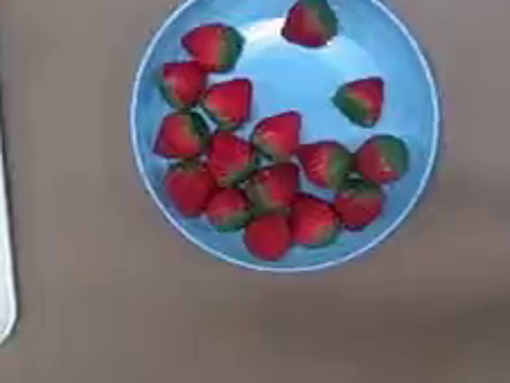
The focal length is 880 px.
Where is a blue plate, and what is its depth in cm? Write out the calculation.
Position in the image: (292, 77)
Edges: (132, 120), (438, 120)
Size in the image = 438 - 132 = 306 px
True size ≈ 19.9 cm
Distance = focal length × true size / size in the image = 880 × 19.9 / 306 = 57.2 cm
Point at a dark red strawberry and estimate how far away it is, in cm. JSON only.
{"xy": [213, 43], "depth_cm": 54.8}
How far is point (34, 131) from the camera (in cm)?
58.7
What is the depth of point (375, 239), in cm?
57.6
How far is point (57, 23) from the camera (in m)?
0.575
